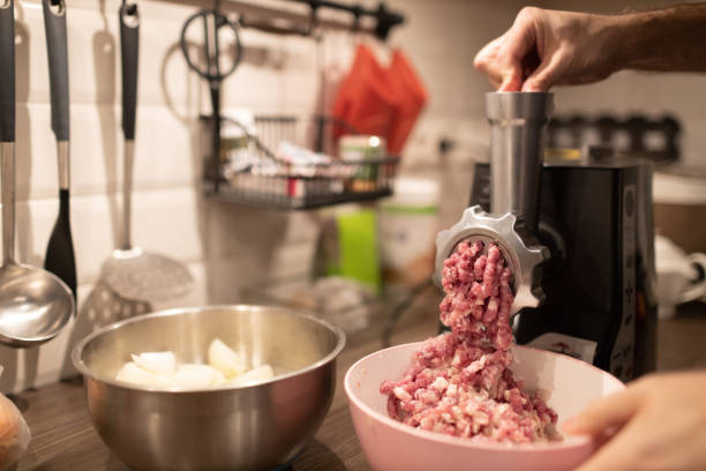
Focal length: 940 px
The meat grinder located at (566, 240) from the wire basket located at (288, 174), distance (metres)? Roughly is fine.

0.41 metres.

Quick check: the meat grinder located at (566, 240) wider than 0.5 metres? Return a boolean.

False

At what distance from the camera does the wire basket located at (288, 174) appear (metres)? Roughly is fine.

1.22 metres.

